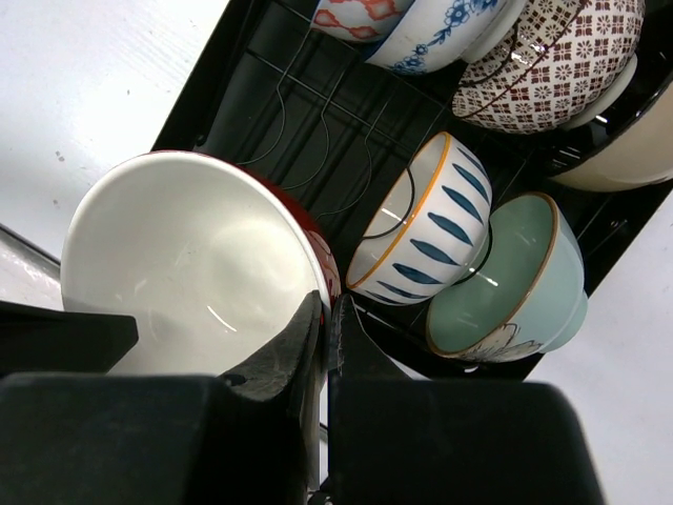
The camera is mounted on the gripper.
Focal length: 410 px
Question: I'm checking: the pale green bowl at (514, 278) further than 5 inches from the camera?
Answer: yes

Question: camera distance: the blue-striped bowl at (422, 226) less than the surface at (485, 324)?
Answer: yes

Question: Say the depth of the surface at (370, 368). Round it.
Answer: roughly 3 inches

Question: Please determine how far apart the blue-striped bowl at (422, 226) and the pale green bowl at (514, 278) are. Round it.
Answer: roughly 4 inches

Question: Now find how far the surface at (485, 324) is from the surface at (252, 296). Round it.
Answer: roughly 6 inches

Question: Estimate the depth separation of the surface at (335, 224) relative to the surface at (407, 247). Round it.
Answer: roughly 5 inches

